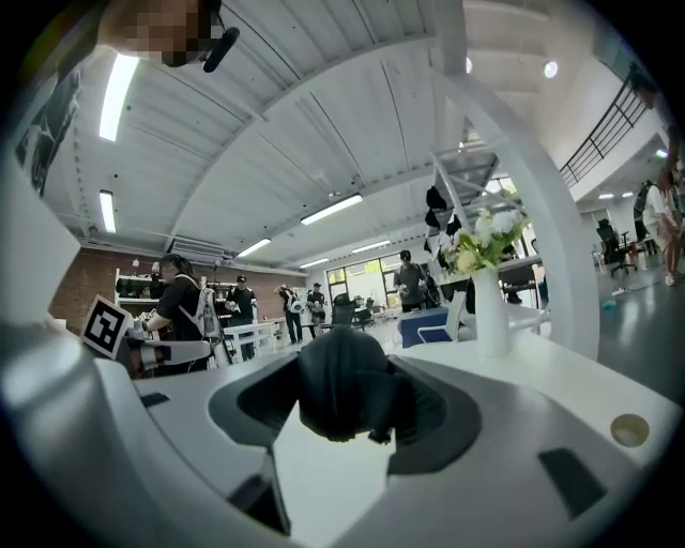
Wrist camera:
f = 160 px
**Question:** How much farther off is the surface at (384, 203) than the surface at (468, 305)? I need it in meters. No need to be exact.
**Answer:** About 2.6 m

**Question:** How much farther off is the surface at (244, 181) than the surface at (229, 160)? I need it in meters. No need to be exact.
**Answer:** About 0.4 m

**Question:** How much farther off is the surface at (363, 239) than the surface at (326, 140)? I need it in meters. No need to be exact.
**Answer:** About 3.0 m

**Question:** Please tell me the depth of the surface at (301, 252) as seen from the camera. I need it in meters. No need to be exact.
**Answer:** About 5.1 m

**Question:** Can you measure the surface at (384, 203) to the surface at (468, 305)? I need it in meters. No need to be exact.
**Answer:** About 3.1 m

